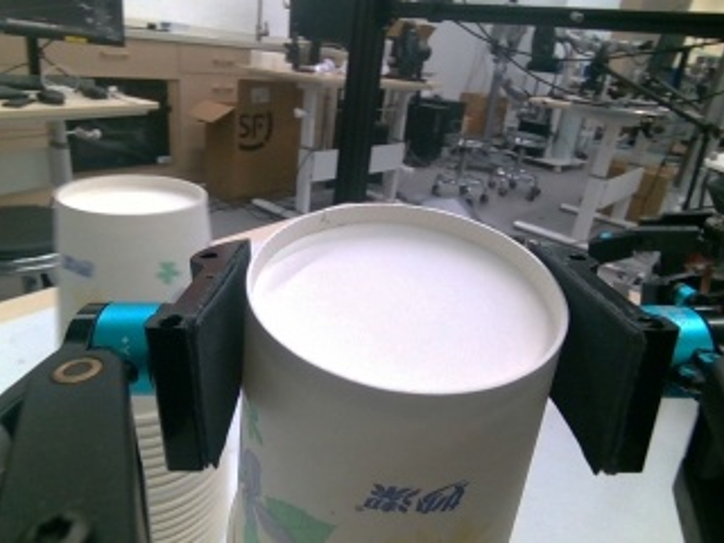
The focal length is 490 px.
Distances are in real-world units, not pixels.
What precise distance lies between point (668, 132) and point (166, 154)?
2380mm

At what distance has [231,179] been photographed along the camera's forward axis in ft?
8.46

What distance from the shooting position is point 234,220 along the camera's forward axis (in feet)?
7.85

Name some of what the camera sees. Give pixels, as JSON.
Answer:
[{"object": "single paper cup", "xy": [397, 374]}]

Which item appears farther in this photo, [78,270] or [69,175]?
[69,175]

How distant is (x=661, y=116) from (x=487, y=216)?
1595 millimetres

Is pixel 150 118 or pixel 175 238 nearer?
pixel 175 238

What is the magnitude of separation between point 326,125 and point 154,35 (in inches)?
39.29

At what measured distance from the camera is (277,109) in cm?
260.2

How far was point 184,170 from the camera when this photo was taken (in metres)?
2.80

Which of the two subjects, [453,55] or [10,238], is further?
[453,55]

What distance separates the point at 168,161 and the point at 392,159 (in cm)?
126.5

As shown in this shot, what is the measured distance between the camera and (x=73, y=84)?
1.58m

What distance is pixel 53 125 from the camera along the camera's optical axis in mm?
1657

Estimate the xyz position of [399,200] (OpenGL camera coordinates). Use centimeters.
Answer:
(22.3, 43.2, -298.0)

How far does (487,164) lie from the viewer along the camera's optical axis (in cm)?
399.6

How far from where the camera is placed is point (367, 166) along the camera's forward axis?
155.5 centimetres

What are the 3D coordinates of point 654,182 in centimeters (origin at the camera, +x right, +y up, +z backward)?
(177.8, 54.4, -303.0)
